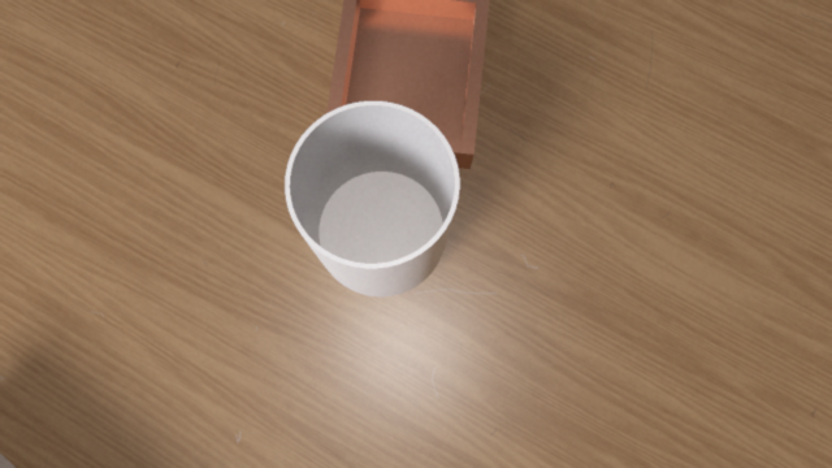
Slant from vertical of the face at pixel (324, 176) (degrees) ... 1
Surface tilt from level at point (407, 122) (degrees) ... 90
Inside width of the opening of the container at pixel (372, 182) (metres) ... 0.061
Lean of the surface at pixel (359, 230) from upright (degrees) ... 90
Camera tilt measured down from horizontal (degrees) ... 77
